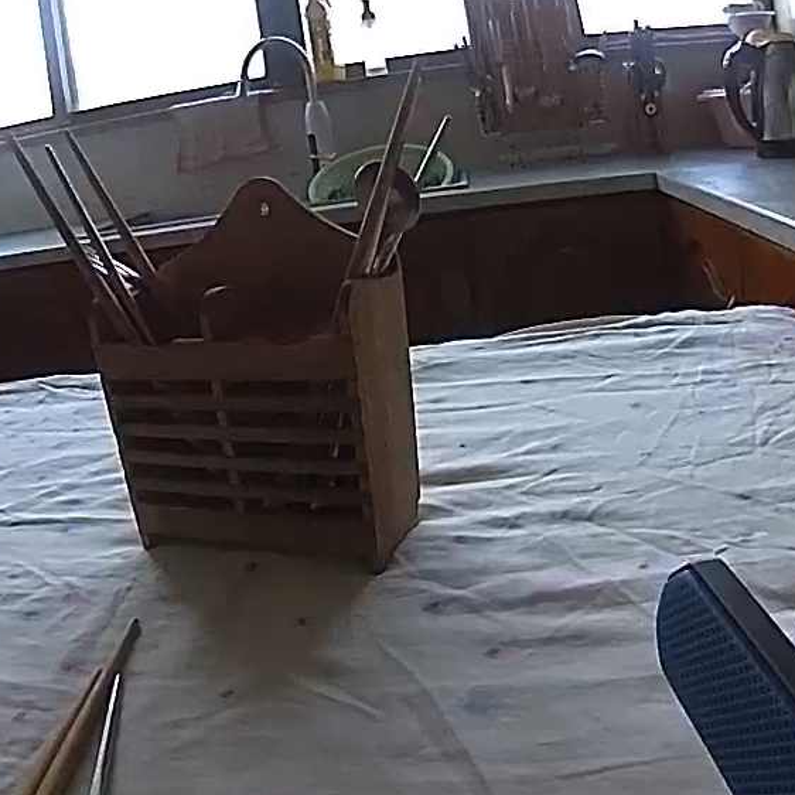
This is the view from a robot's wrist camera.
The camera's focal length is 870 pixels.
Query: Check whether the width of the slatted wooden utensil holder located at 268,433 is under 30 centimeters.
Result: yes
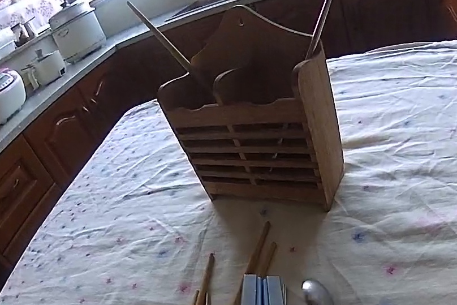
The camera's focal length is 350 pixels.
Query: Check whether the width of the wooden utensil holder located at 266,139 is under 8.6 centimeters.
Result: no
